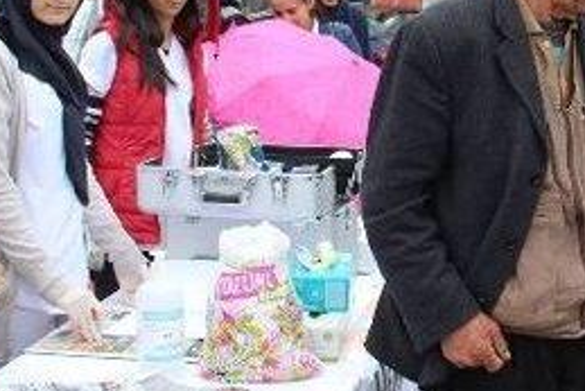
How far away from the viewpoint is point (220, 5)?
4.09 meters

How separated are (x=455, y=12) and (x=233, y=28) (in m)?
2.26

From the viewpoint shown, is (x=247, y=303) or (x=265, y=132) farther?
(x=265, y=132)

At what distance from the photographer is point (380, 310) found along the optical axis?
2673 mm

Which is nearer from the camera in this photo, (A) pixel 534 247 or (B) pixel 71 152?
(A) pixel 534 247

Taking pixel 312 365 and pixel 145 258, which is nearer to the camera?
pixel 312 365

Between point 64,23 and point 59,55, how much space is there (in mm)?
92

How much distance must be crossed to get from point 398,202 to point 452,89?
0.25m

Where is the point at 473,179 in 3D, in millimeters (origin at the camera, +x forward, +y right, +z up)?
(2477, 355, 30)

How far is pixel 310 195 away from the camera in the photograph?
340 centimetres

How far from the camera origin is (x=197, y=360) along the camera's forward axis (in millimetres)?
2925

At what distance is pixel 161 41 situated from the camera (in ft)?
12.4

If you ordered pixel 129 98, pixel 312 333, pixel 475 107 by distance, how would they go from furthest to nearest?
1. pixel 129 98
2. pixel 312 333
3. pixel 475 107

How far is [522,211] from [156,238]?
1732 millimetres

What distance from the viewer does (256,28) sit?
4.29 meters

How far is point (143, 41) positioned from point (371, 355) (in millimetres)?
1379

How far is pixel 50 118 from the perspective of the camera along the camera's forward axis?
10.6 ft

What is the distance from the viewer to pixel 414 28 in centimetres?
247

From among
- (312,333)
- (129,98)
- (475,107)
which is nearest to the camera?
(475,107)

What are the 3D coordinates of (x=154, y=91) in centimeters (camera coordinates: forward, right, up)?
(373, -40, 30)

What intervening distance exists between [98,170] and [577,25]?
1.68 metres

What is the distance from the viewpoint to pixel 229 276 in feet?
9.26

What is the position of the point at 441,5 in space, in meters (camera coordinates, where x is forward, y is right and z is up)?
(2.53, 0.30, 0.38)
